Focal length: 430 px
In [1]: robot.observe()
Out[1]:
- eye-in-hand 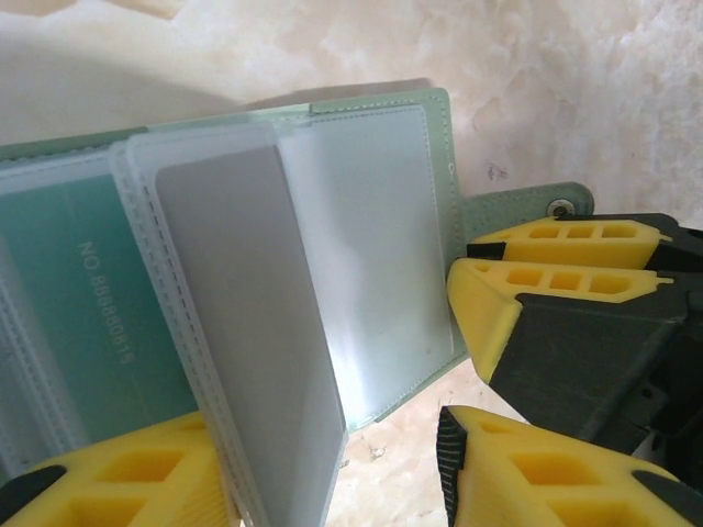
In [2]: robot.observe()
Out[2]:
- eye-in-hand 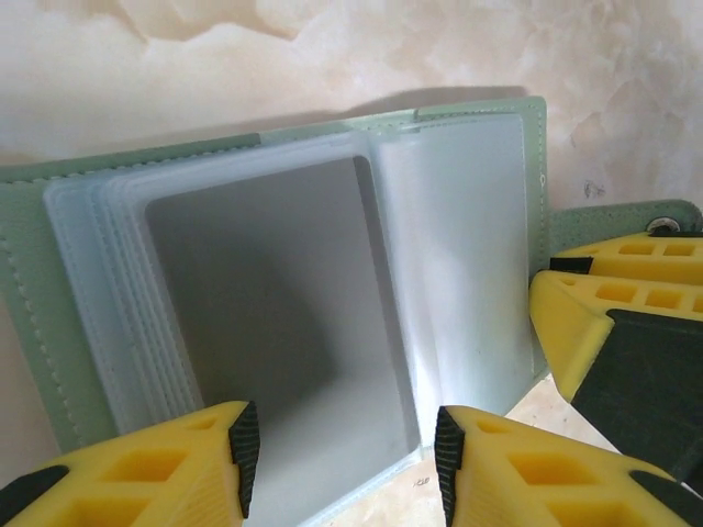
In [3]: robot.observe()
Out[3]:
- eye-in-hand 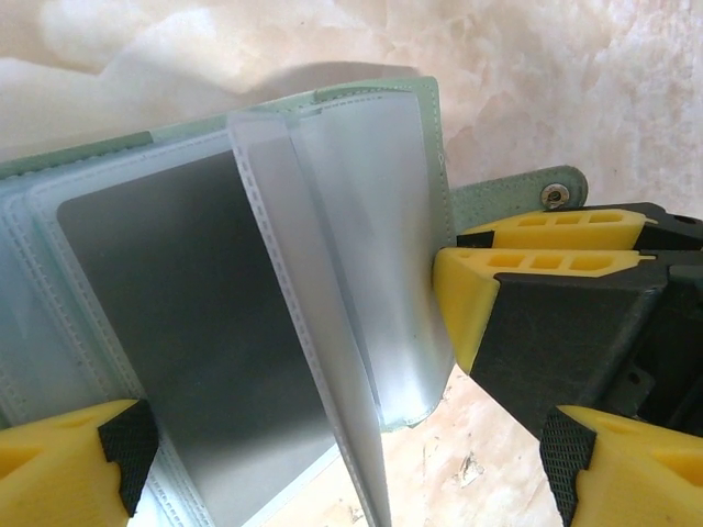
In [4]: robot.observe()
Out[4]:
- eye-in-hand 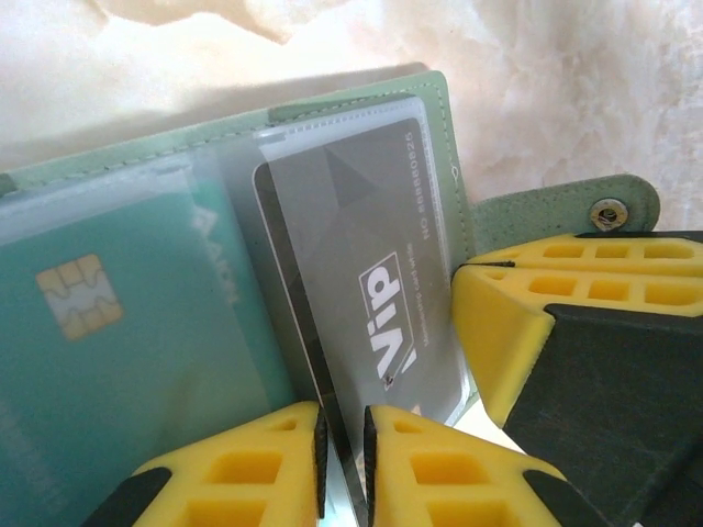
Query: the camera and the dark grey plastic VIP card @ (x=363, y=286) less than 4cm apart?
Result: no
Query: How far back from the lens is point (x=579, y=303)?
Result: Roughly 9.3cm from the viewpoint.
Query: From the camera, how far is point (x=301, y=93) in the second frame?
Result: Maybe 11.0cm.
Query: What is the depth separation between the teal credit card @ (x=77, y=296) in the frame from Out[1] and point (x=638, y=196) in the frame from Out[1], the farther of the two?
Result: Something like 19.9cm.
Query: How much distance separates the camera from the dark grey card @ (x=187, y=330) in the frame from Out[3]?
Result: Close to 9.7cm.
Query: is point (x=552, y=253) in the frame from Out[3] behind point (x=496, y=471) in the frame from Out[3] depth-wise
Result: no
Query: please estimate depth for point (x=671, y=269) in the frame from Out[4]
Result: Close to 9.9cm.
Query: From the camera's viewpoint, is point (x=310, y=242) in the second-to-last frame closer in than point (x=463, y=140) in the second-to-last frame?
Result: yes
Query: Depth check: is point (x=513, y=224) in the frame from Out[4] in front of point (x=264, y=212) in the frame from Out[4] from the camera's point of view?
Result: no
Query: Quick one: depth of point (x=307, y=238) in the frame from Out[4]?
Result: Approximately 8.3cm.
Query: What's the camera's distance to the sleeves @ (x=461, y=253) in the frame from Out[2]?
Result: Depth: 13.2cm.
